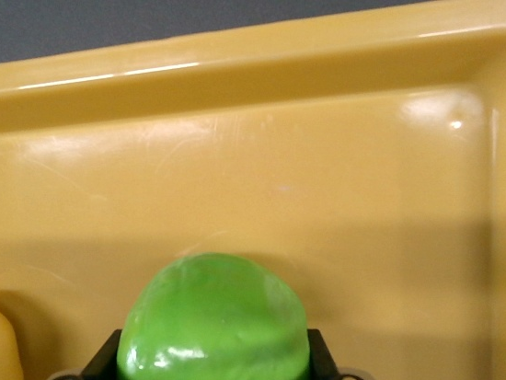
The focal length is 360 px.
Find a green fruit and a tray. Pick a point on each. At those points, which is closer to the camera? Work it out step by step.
Green fruit: pixel (213, 354), depth ≈ 11.3 cm
Tray: pixel (342, 151), depth ≈ 16.4 cm
Depths: 11.3 < 16.4
Closer to the camera: green fruit
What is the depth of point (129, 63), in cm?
14.9
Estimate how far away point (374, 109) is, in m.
0.160
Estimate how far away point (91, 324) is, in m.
0.193
